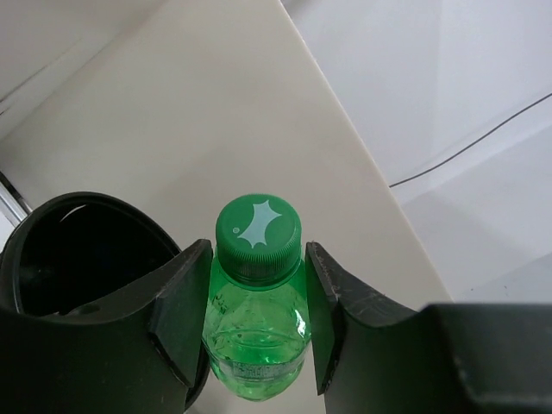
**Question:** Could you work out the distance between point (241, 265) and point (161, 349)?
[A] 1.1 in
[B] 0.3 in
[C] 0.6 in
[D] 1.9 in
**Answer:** D

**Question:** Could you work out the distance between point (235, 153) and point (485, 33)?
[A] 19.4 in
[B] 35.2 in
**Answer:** B

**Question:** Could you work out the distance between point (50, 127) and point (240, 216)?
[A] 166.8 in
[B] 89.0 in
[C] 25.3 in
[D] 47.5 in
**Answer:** C

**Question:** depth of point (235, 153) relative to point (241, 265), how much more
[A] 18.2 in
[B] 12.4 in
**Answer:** A

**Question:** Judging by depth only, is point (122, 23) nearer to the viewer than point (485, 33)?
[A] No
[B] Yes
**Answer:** B

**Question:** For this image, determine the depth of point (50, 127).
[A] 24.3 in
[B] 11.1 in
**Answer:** A

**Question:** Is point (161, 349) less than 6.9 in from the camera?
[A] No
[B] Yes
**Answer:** B

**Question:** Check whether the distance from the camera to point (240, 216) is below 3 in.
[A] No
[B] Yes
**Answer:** A

